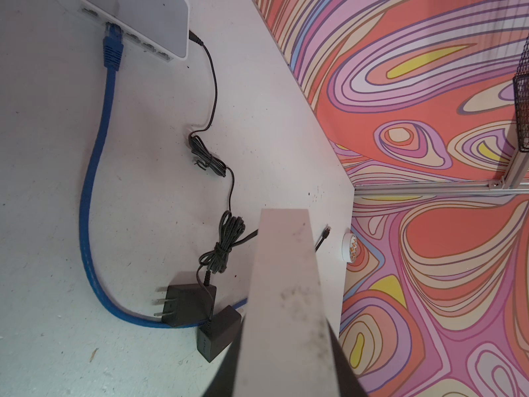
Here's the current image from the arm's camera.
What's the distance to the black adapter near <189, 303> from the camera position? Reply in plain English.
From where the picture was taken, the black adapter near <189, 303> is about 24.0 centimetres away.

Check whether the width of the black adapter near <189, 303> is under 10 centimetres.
Yes

